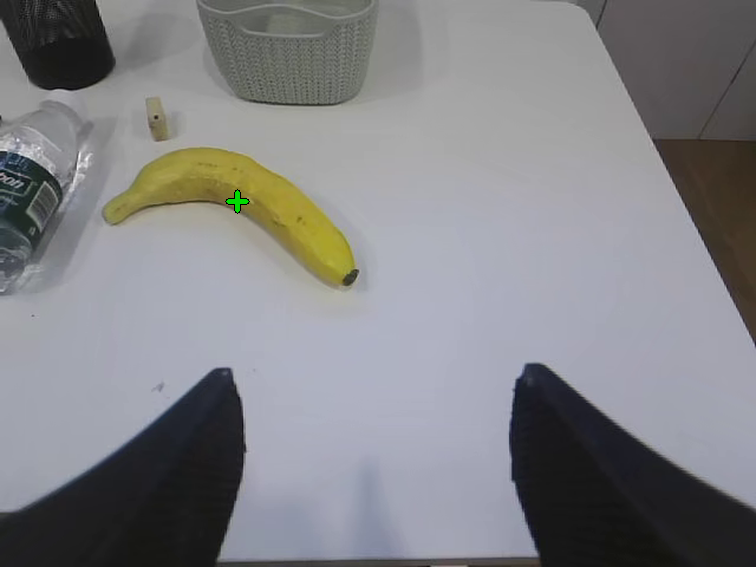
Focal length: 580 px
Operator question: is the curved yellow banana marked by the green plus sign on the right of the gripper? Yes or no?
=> No
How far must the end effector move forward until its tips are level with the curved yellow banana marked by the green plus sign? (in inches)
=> 12.3
